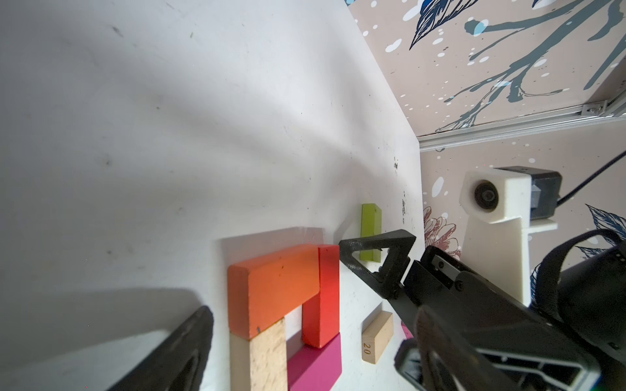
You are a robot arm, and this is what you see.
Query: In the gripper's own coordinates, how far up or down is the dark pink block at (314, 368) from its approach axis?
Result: down: 0.066 m
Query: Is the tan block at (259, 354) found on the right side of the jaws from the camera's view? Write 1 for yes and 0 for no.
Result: 0
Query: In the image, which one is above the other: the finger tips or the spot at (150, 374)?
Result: the finger tips
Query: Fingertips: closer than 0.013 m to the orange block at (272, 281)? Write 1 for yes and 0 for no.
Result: 0
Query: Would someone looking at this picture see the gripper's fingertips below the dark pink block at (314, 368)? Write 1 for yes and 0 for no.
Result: 0
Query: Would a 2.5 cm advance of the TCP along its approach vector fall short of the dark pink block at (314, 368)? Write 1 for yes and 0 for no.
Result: 0
